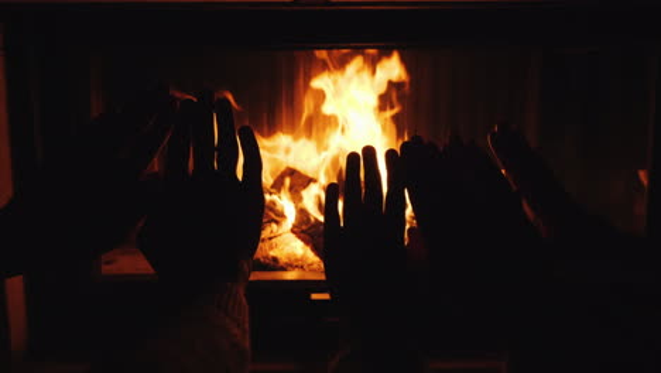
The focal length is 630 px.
- max dimension of the fireplace opening near (403, 106): 820 millimeters
- distance from camera to the fireplace opening near (403, 106): 953 millimeters
